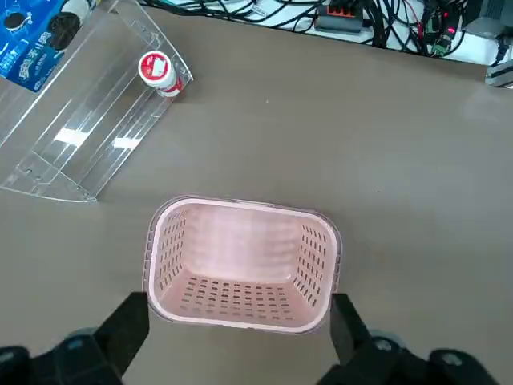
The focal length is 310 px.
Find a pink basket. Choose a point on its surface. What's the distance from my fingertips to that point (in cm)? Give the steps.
Where the fingertips would meet: at (241, 297), depth ≈ 15.6 cm
Pink basket: at (237, 264), depth ≈ 65.0 cm
Forward = object depth - fingertip depth = 65.0 - 15.6 = 49.4 cm
Right of the fingertips ≈ -3.4 cm
Down from the fingertips ≈ 9.0 cm
Distance = √(forward² + right² + down²) = √(49.4² + (-3.4)² + 9.0²) = 50.3 cm
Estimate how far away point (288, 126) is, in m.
0.65
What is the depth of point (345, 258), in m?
0.67
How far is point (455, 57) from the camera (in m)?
0.66
